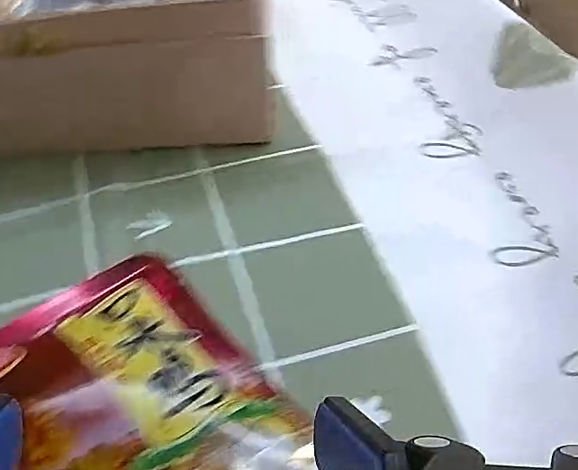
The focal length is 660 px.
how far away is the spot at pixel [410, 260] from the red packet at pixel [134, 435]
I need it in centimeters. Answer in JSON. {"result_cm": 11.6}
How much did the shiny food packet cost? The photo can't tell.
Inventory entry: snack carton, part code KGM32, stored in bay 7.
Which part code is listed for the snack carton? KGM32
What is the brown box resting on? A green cloth with white lines
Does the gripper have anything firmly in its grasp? It doesn't clearly seem to be holding anything, though a red packet lies close to its fingers.
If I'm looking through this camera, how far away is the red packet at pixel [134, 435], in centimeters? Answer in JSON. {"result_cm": 17.4}
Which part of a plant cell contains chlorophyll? The chloroplast
